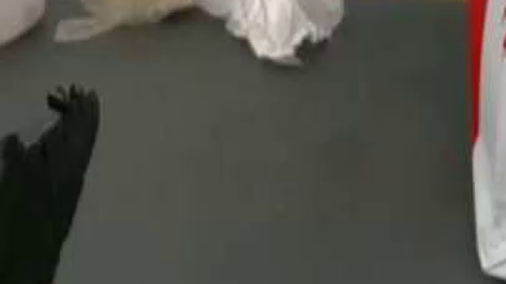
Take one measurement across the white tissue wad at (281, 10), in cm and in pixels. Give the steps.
True span ≈ 11.4 cm
Opposite edges: (203, 9), (342, 11)
Apparent span = √((342 - 203)² + (11 - 9)²) = 139 px
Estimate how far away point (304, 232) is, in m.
0.278
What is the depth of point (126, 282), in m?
0.252
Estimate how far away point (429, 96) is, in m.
0.389
